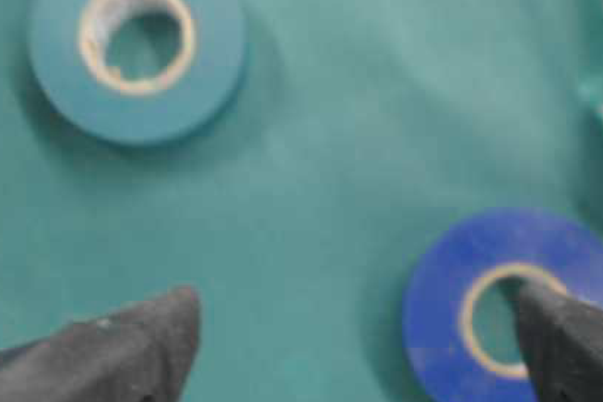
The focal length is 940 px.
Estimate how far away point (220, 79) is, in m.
0.312
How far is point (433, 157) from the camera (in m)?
0.330
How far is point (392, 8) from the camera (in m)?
0.334
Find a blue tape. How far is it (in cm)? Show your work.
Pixel: (122, 116)
Endpoints: (37, 76), (241, 9)
Apparent size = sqrt((241 - 37)^2 + (76 - 9)^2) = 215 px
Physical size: about 7.2 cm
Distance from the camera = focal length * physical size / apparent size = 940 * 7.2 / 215 = 31.5 cm
